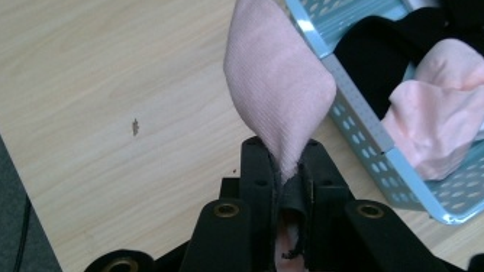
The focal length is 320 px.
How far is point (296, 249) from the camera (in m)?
0.090
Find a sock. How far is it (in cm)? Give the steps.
Pixel: (442, 100)
Opposite edges: (410, 79), (475, 137)
Apparent size = sqrt((475 - 410)^2 + (137 - 79)^2) = 87 px
Real size ≈ 7.7 cm
Distance from the camera = focal length * real size / apparent size = 320 * 7.7 / 87 = 28.3 cm
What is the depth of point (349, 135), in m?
0.284
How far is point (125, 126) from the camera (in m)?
0.295
